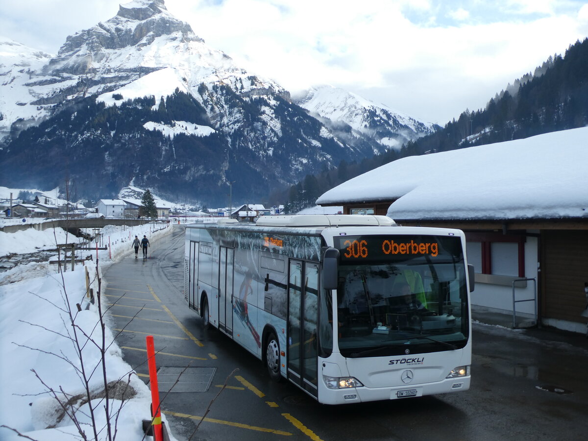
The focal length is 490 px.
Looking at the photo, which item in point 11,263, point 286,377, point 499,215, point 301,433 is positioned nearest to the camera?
point 301,433

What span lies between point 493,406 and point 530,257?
26.6ft

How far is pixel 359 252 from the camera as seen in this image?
24.0ft

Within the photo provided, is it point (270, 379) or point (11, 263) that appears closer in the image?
point (270, 379)

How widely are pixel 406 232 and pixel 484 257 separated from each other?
9.91 m

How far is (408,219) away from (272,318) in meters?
9.44

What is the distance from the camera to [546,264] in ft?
47.8

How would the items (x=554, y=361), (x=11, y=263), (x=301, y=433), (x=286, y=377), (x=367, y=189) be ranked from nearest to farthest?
(x=301, y=433)
(x=286, y=377)
(x=554, y=361)
(x=367, y=189)
(x=11, y=263)

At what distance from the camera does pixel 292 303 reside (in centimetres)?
819

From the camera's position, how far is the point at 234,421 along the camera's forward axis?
7602 mm

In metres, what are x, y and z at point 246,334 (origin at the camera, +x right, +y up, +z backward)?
(-1.03, -2.46, -10.63)

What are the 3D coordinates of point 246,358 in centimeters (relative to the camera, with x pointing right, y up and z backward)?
(-108, -315, -1127)

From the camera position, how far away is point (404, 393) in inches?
286

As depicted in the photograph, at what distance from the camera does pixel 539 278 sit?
48.0 ft

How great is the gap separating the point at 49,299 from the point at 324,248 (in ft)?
42.1

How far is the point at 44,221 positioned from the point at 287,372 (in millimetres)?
81189

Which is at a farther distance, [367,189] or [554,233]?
[367,189]

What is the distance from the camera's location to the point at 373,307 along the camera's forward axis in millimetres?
7191

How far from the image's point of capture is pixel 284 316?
847 cm

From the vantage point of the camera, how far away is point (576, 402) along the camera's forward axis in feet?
27.5

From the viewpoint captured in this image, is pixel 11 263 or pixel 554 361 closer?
pixel 554 361

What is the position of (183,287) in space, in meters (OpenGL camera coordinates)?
(-5.21, -3.16, -23.22)

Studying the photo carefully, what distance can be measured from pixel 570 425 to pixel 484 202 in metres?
8.32
